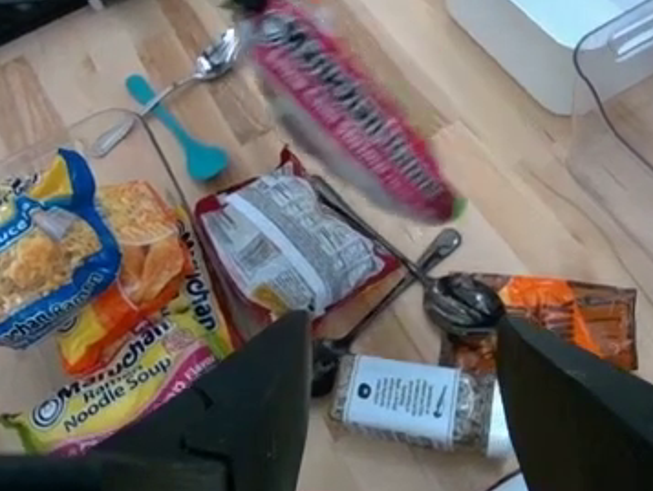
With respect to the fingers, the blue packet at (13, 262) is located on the left.
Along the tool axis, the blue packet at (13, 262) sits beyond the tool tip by 0.23m.
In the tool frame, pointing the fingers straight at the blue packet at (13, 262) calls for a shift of 0.21m to the left and 0.08m down.
